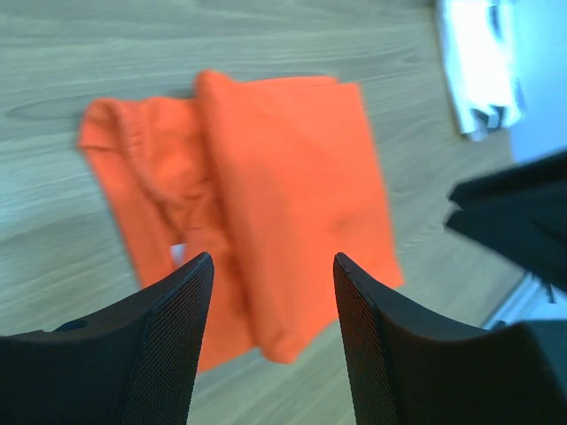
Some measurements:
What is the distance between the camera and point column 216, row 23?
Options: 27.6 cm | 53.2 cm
27.6 cm
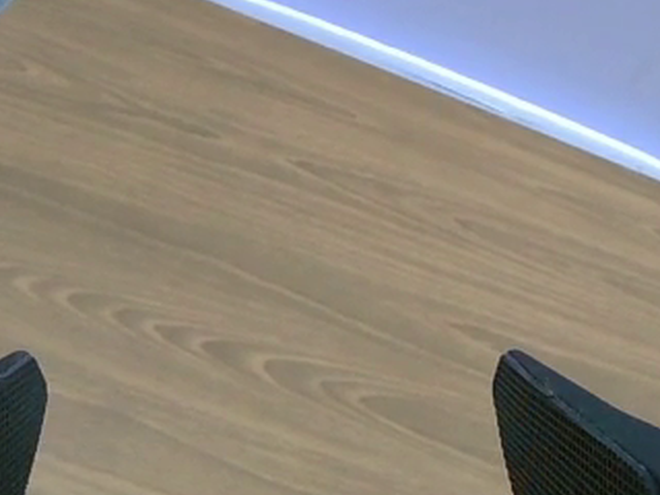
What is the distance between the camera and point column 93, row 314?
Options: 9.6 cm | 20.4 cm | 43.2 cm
43.2 cm
